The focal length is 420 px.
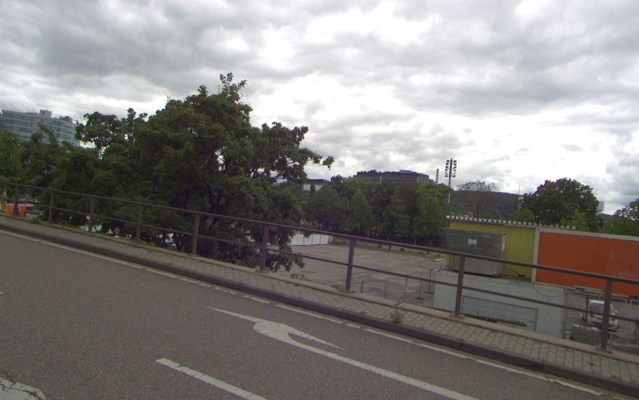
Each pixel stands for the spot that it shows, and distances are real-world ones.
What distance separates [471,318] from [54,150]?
1890cm

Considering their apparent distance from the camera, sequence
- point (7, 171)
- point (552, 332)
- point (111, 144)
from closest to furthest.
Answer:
point (111, 144) → point (552, 332) → point (7, 171)

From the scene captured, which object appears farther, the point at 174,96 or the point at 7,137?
the point at 7,137

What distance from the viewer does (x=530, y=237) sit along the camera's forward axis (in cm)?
2215

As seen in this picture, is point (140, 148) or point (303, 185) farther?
point (303, 185)

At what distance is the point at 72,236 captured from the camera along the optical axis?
11.2 metres

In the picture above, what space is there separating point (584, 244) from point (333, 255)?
43.1 meters

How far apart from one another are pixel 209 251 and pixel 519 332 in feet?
51.0

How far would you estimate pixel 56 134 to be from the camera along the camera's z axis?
15.0 m

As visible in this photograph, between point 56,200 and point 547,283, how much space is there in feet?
67.5

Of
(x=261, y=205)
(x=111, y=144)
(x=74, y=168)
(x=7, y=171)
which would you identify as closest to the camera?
(x=261, y=205)

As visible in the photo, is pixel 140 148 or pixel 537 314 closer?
pixel 140 148

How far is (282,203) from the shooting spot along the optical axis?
39.4 feet

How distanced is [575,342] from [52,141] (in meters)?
24.5

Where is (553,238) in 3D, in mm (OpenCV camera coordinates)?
(11098, 1740, 19500)

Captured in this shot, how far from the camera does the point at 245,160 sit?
38.4 ft

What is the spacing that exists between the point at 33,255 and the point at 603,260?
69.6ft

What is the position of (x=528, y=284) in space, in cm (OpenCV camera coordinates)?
(1010, 392, 1985)

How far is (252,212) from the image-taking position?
10959 millimetres

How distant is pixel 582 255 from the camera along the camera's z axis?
1886 centimetres

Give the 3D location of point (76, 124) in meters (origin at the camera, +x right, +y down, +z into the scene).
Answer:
(-9.31, -2.77, 16.21)

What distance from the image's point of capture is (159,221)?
39.1 feet

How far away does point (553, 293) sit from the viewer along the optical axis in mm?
19322
